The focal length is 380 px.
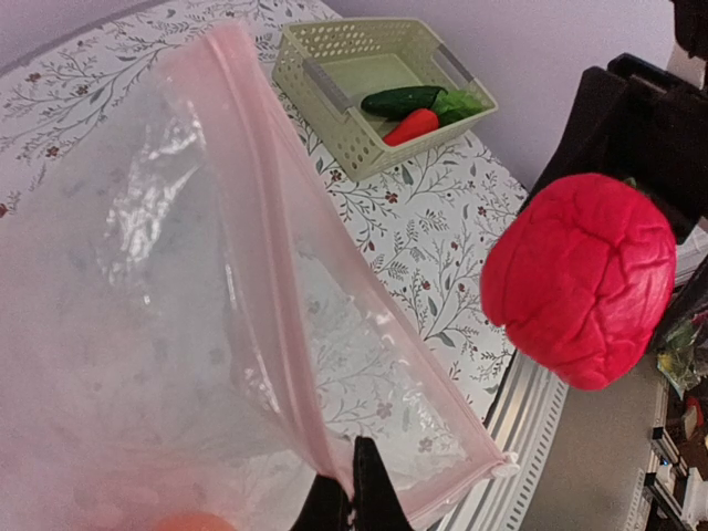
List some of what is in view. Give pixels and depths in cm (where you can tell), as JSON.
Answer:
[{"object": "white slider", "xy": [508, 468]}, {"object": "small red vegetable", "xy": [412, 124], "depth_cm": 47.6}]

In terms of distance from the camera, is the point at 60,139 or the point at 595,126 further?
the point at 60,139

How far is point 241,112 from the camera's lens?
399mm

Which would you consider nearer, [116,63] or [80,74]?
[80,74]

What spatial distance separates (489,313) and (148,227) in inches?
12.17

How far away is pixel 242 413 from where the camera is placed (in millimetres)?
294

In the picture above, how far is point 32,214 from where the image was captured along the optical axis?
0.262 meters

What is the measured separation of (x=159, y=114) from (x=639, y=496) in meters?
1.012

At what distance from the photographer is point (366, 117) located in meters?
0.488

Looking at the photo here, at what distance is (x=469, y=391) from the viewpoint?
40.3 centimetres

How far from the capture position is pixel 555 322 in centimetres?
9.1

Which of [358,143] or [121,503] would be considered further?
[358,143]

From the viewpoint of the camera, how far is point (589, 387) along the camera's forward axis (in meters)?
0.097

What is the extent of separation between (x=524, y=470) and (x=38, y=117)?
708 mm

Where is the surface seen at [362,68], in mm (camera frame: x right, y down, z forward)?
(18, -300, 538)

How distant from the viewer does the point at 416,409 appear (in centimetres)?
36.2

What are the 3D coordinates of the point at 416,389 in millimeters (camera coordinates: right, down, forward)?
(68, 134, 372)

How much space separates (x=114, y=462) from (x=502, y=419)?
0.417m
